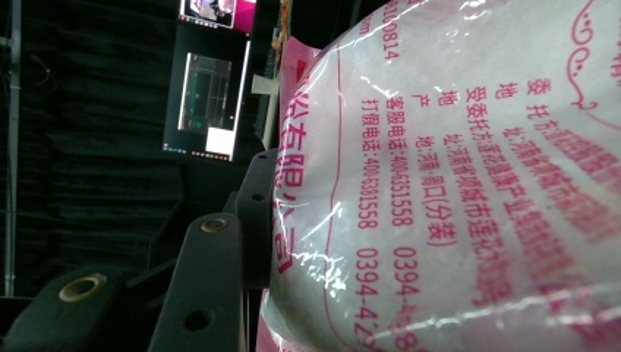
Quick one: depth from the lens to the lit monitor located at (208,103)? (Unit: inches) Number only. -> 67.9
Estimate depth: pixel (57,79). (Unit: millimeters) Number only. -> 1874
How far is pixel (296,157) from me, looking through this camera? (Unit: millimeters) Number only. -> 97
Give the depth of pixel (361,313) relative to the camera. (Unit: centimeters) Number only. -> 6.8
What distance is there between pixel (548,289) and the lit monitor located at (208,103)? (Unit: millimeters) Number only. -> 1816
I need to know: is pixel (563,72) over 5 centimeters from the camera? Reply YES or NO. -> YES.
